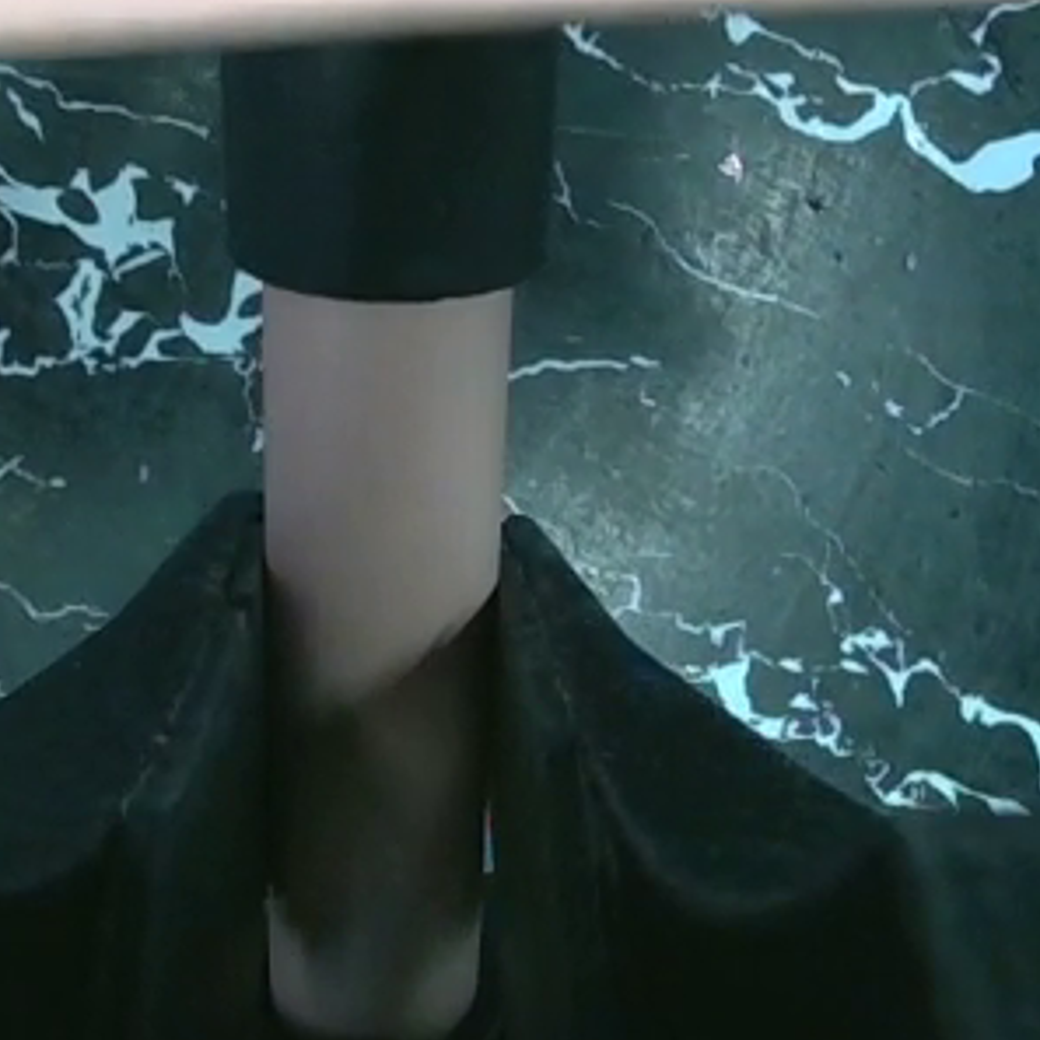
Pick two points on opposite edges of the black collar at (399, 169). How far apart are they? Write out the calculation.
True size ≈ 2.5 cm
Edges: (226, 178), (552, 162)
Size in pixels = √((552 − 226)² + (178 − 162)²) = 326 px
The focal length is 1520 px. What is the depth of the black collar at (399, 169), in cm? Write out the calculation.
Depth = focal length × true size ÷ size in pixels = 1520 × 2.5 ÷ 326 = 11.7 cm
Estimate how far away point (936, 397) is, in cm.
34.6
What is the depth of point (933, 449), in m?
0.345
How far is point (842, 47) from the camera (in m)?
0.348
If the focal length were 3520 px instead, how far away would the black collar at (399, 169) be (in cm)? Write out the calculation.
Depth = focal length × true size ÷ size in pixels = 3520 × 2.5 ÷ 326 = 27.0 cm
